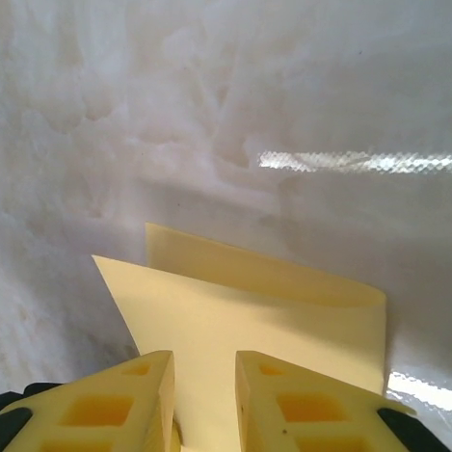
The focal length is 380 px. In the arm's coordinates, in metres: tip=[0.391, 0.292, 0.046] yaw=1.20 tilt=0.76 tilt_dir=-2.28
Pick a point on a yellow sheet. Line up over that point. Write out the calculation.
Yellow sheet: pixel (219, 300)
Going straight down, the gripper lands at: (280, 319)
Error right in the image ≈ -0.025 m
Error up in the image ≈ 0.000 m
Image right, in the arm's axes = (cos(yaw), sin(yaw)) = (cos(1.20), sin(1.20)) = (0.362, 0.932)
Image up, in the arm's axes = (-sin(yaw), cos(yaw)) = (-0.932, 0.362)
Move = error right · image right + error up · image up = -0.025 · (0.362, 0.932) + 0.000 · (-0.932, 0.362) = (-0.009, -0.023) m
New position = tip + move = (0.391, 0.292) + (-0.009, -0.023) = (0.382, 0.269) m
Distance to move = √((-0.009)² + (-0.023)²) = 0.025 m
Lined up to begin with (within 0.02 m)? 0.025 ≥ 0.02, so no
